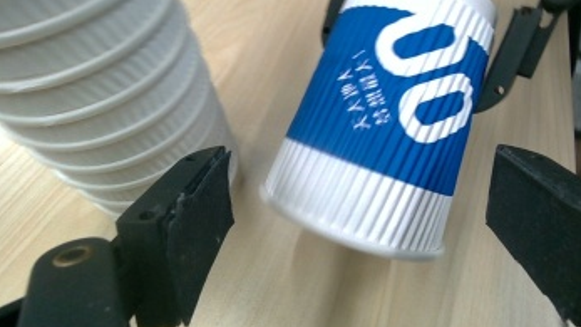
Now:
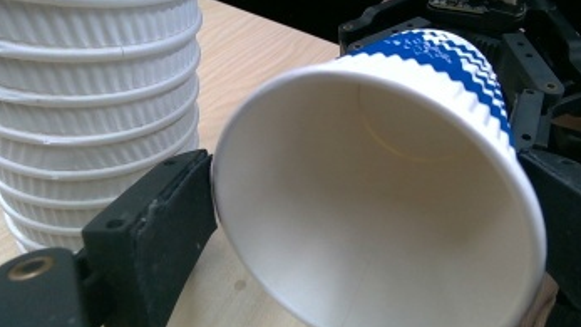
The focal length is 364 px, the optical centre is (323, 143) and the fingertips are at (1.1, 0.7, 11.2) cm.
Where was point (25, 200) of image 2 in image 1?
[71, 170]
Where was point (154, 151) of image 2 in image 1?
[163, 101]
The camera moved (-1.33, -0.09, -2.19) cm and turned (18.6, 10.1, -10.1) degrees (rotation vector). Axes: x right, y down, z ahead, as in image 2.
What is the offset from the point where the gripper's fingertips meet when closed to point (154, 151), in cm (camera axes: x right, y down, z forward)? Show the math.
Match in image 1: (163, 101)
Lens distortion: small
With the camera's turn undone = (163, 101) rotated by (-18.6, -10.1, 10.1) degrees = (79, 185)
Parallax in x = 79 - 154 = -75 px
Pixels from centre = 79 - 323 = -244 px
Depth = (focal length * move right - pixels from centre * move ahead) / parallax = (364 * (-1.33) - (-244) * (-2.19)) / (-75) = (-484.12 - 534.36) / (-75) = -1018.48 / (-75) = 13.6 cm
Right of the camera = (x - centre x) * depth / focal length = (154 - 323) * 13.6 / 364 = -6.3 cm
Down from the camera = (y - centre y) * depth / focal length = (151 - 143) * 13.6 / 364 = 0.3 cm
Offset = (right, down, depth) - fingertips = (-6.3, 0.3, 13.6) - (1.1, 0.7, 11.2) = (-7.4, -0.4, 2.4) cm
Is that point where the fingertips would close? no
